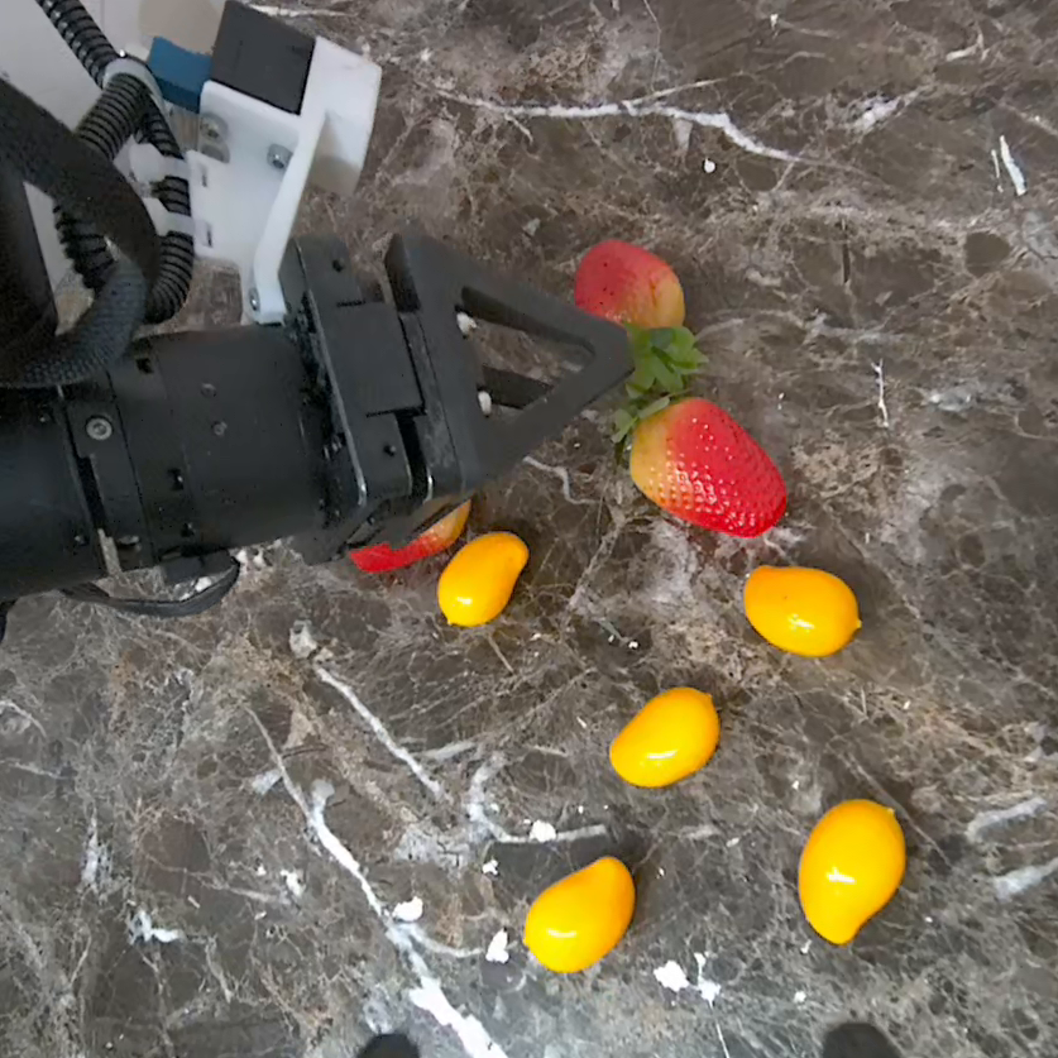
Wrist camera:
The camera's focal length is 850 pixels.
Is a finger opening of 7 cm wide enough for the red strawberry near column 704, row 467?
yes
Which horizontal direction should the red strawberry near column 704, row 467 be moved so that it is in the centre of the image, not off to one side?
left
